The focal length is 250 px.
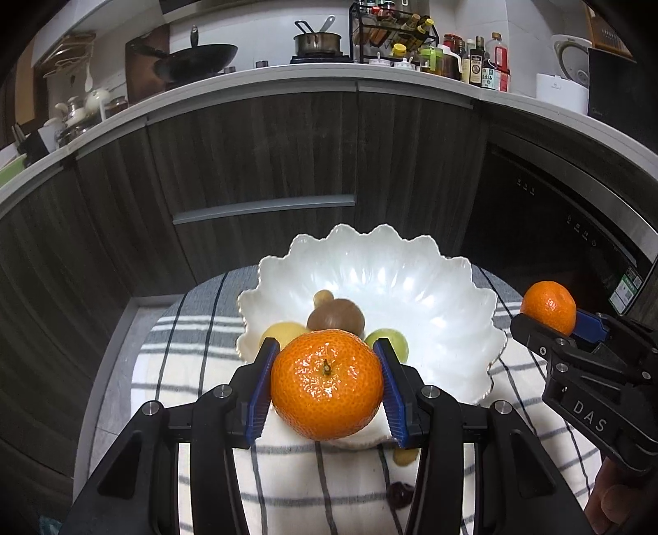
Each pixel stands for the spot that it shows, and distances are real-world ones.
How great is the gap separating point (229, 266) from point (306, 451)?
0.761 meters

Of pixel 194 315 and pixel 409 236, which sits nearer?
pixel 194 315

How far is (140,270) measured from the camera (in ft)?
2.685

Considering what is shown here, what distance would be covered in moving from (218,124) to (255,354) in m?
0.617

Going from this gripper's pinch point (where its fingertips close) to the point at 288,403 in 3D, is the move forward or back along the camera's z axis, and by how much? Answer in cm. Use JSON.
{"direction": "back", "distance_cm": 4.8}

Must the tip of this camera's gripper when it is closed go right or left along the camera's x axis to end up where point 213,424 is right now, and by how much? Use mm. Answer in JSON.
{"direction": "left", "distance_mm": 31}

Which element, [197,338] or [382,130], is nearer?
[197,338]

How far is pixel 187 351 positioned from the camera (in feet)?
0.925

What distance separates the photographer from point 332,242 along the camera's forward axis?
351 millimetres

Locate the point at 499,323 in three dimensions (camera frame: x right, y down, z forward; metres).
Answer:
(0.250, 0.064, 0.298)

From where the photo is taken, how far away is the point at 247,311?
0.257m

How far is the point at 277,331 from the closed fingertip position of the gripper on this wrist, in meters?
0.101

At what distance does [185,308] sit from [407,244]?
0.340 metres

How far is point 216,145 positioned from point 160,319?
504 mm

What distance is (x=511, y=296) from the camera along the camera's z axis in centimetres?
33.5

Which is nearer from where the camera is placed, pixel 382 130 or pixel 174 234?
pixel 382 130

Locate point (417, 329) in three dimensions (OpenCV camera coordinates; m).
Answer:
(0.115, 0.062, 0.300)

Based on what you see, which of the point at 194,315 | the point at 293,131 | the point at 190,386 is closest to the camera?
the point at 190,386

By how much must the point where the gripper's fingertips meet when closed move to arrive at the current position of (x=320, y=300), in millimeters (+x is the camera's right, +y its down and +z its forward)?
(-7, -10, 176)

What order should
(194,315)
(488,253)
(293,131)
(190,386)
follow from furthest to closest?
1. (488,253)
2. (293,131)
3. (194,315)
4. (190,386)

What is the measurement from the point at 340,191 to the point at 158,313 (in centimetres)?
92.6

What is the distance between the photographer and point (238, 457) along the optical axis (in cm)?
19.0

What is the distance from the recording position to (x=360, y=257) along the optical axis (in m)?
0.354

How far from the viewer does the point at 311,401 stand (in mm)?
80

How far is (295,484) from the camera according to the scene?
0.174 metres

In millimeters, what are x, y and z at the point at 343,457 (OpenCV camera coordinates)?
(16, 167, 196)

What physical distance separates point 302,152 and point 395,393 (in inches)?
26.68
